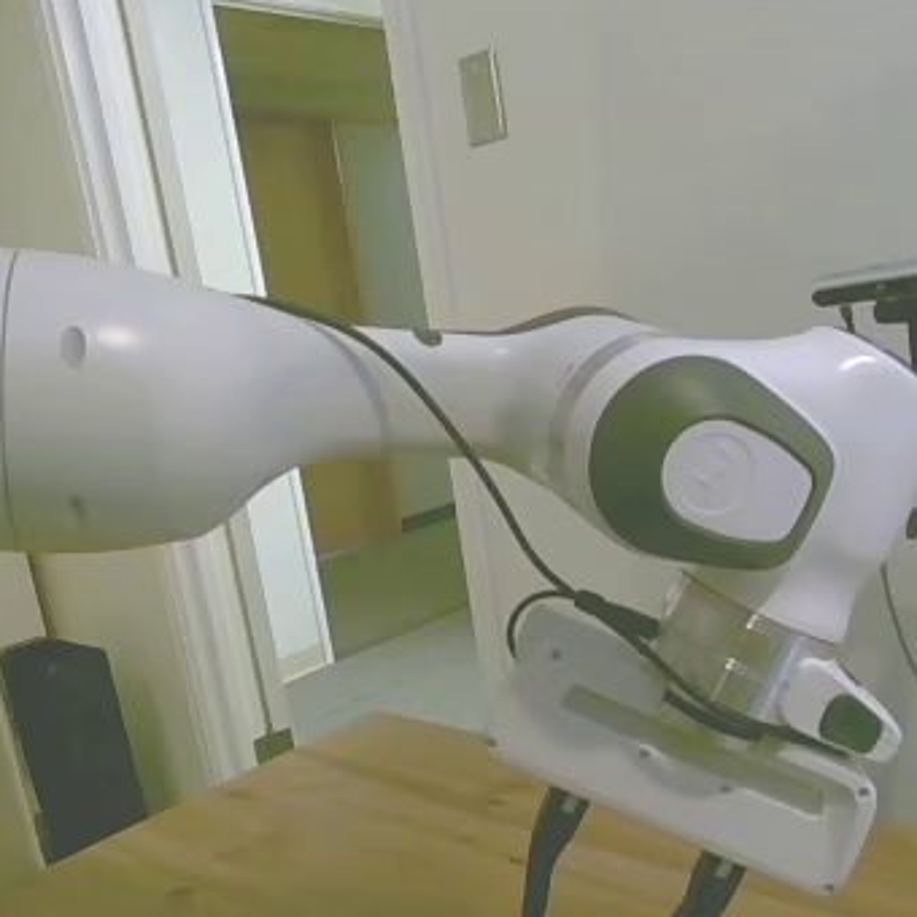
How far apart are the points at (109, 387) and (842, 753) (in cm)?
36.1
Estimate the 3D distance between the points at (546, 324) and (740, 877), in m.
0.297
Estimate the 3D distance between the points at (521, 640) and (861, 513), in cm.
17.4
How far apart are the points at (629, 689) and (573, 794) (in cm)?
6.4
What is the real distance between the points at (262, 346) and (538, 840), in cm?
28.1
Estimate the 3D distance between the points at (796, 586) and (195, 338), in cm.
27.5
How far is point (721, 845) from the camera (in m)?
0.530
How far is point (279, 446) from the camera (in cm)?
43.3
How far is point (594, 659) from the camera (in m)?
0.515
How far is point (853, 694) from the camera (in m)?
0.500
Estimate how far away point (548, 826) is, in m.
0.541
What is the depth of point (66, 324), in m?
0.347
